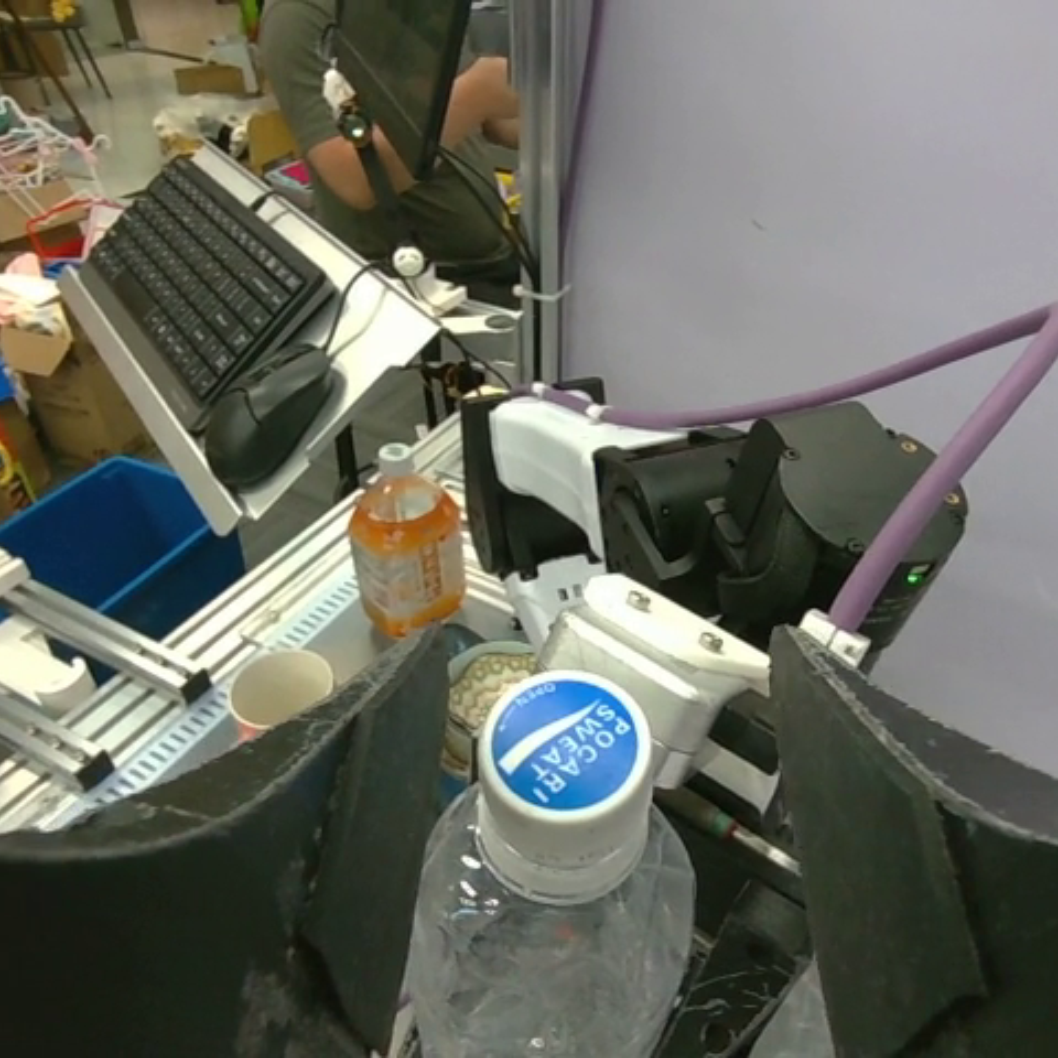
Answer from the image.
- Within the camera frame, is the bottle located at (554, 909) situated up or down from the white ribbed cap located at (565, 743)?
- Down.
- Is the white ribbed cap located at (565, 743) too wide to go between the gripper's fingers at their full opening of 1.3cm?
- Yes.
